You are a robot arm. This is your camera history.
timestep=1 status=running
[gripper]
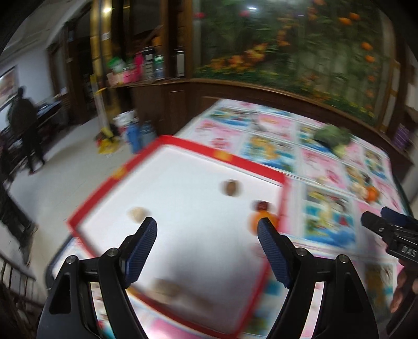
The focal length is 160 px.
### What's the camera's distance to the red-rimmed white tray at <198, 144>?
The camera is 296 mm from the red-rimmed white tray at <198, 144>.

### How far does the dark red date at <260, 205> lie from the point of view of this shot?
216 mm.

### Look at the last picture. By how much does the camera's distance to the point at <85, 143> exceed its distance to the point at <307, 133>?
Estimated 1428 mm.

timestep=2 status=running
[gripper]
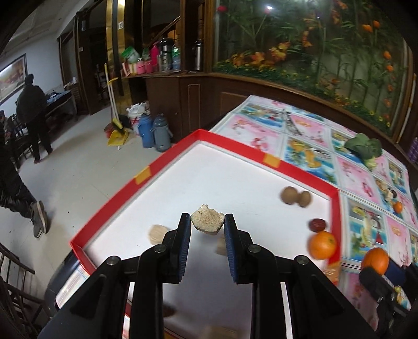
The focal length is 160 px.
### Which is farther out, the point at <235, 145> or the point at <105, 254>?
The point at <235, 145>, by depth.

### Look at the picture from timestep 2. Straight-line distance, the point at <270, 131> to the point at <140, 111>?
1504 mm or so.

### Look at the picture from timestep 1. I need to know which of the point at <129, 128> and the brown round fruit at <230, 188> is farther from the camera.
The point at <129, 128> is the farther one.

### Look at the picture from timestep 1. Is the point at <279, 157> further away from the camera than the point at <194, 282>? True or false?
True.

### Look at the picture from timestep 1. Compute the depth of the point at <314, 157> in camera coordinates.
The depth is 338 mm.

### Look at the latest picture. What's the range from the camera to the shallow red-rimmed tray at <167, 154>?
About 216 mm.

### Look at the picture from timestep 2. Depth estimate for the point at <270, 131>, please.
I'd say 351 mm.

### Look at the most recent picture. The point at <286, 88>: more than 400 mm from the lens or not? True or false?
True.

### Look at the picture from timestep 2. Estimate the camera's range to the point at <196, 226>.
118 mm or so.

